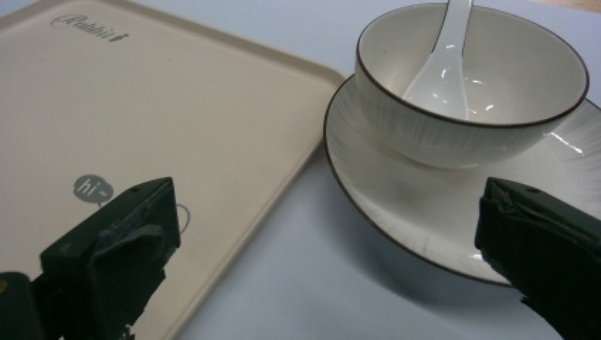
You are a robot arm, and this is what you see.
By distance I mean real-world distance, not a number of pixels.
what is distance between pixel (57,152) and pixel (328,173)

0.199 m

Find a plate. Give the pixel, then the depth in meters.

(396,206), 0.186 m

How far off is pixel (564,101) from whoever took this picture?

0.156 m

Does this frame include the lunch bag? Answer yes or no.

No

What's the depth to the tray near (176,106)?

0.251 m

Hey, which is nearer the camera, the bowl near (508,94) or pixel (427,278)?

Pixel (427,278)

